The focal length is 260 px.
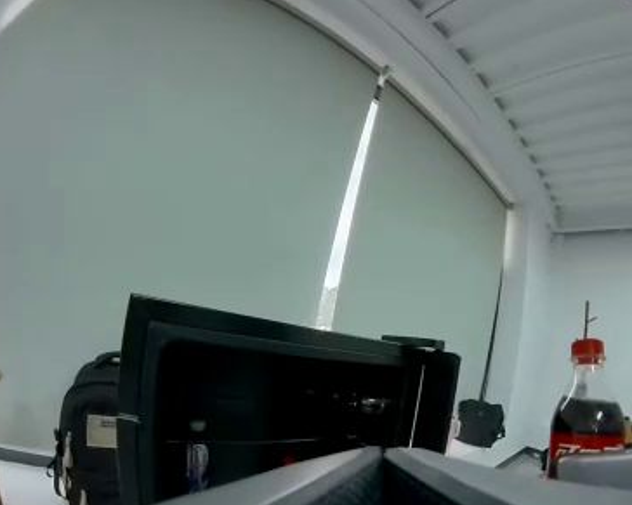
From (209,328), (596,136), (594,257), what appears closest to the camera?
(209,328)

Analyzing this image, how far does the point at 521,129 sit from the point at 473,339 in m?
1.912

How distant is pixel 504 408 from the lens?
5.242 ft

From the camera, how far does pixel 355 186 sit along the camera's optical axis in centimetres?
131.8

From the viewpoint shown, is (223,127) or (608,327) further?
(608,327)

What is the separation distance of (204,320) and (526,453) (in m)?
3.529

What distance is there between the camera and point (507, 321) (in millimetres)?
1916

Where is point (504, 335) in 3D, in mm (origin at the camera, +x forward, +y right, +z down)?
(1884, 1700, 694)

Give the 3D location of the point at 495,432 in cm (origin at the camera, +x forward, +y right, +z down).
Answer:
(132.1, 130.9, 131.4)

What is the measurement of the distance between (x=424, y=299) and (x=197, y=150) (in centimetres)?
136.2

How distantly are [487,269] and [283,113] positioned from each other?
1.929 m

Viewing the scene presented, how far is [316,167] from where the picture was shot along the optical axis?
122.5 centimetres

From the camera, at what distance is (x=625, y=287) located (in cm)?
167.6

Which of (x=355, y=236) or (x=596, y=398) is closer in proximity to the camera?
(x=596, y=398)

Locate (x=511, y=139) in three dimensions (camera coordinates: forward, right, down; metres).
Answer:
(1.883, 1.591, -1.092)

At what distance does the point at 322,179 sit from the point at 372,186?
299mm

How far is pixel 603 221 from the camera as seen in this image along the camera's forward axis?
2.060 metres

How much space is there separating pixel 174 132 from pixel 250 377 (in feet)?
2.904

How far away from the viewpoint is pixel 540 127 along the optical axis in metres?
1.719

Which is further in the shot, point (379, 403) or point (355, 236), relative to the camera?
point (355, 236)

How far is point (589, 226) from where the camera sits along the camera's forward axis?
7.180ft

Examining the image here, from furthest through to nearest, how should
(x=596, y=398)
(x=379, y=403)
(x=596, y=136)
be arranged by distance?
(x=596, y=136) → (x=379, y=403) → (x=596, y=398)

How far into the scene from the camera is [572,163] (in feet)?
6.021
